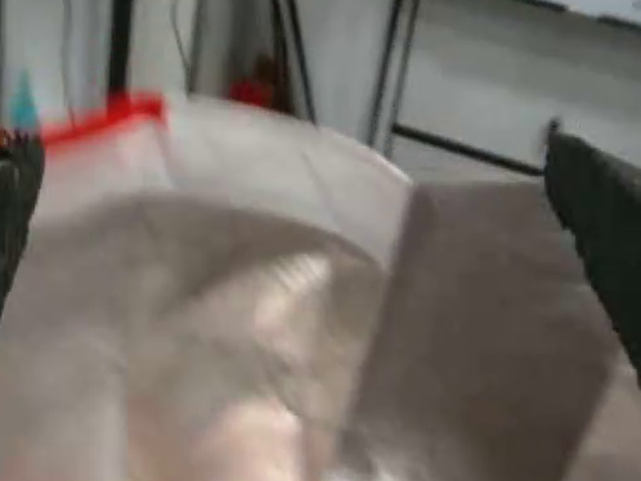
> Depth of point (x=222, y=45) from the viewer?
About 2.14 m
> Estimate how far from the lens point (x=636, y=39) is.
About 2.61 m
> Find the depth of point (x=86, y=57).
About 1.21 m
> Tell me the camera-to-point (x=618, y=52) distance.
About 2.64 m
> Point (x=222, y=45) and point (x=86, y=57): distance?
About 0.97 m
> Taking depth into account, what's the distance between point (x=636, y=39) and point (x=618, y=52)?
About 0.07 m
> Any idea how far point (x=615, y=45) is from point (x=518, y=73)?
About 0.38 m
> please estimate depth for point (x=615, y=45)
About 2.63 m
